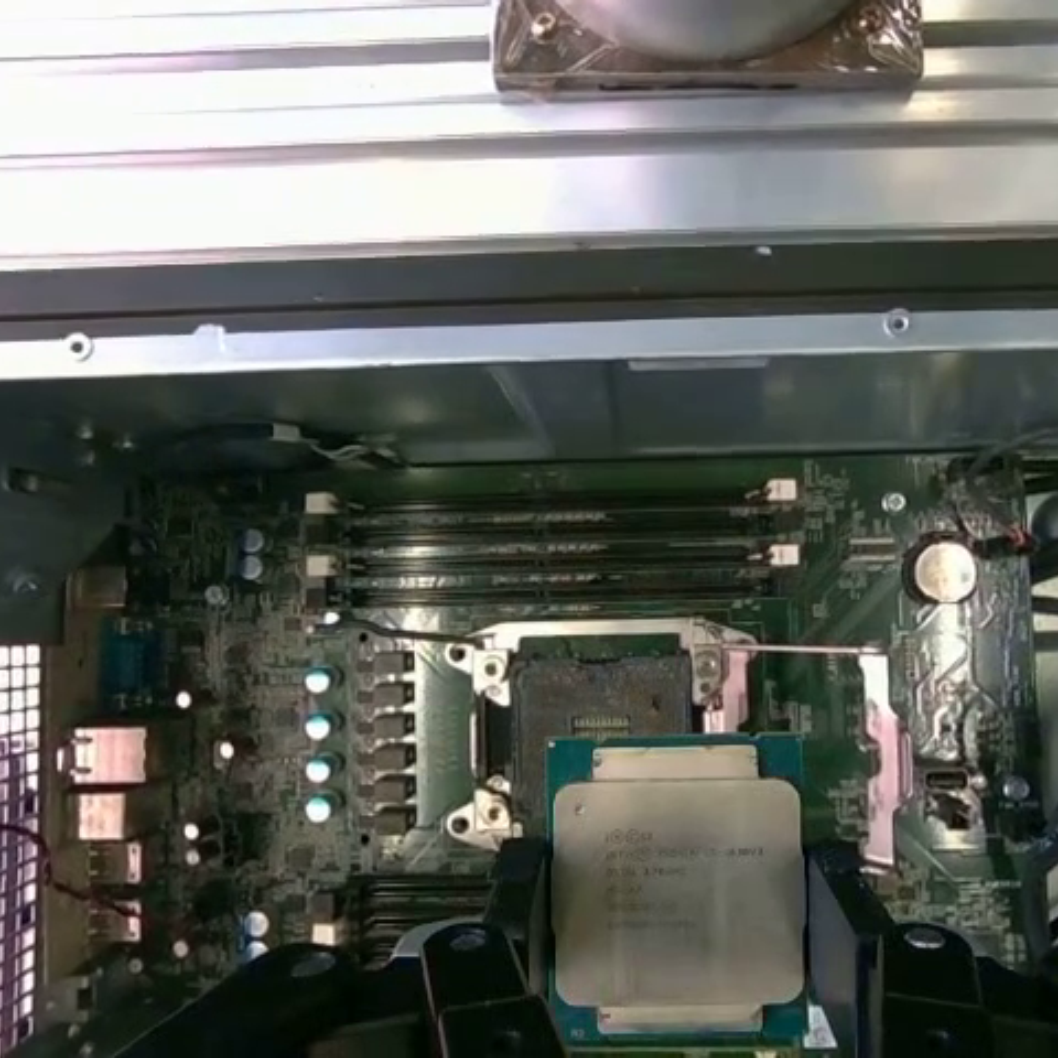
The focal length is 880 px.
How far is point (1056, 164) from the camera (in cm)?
32.2
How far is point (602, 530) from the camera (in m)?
0.29
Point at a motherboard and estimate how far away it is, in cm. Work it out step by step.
Pixel: (349, 660)
Opposite edges: (60, 734), (1033, 700)
Apparent size = sqrt((1033 - 60)**2 + (734 - 700)**2) = 974 px
True size ~ 30.7 cm
Depth = focal length * true size / apparent size = 880 * 30.7 / 974 = 27.7 cm
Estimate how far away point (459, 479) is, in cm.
29.4
